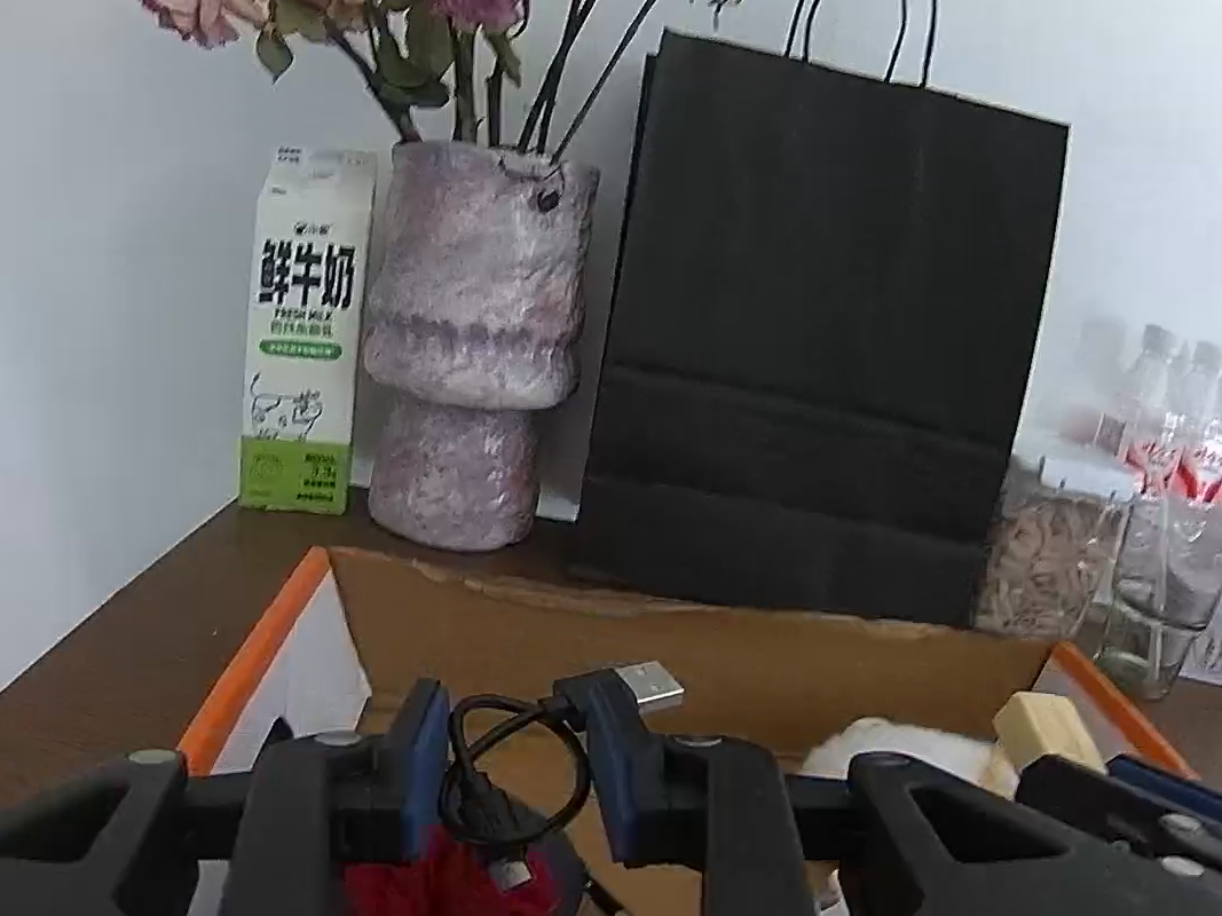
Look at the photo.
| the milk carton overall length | 0.230 m |
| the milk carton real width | 0.069 m |
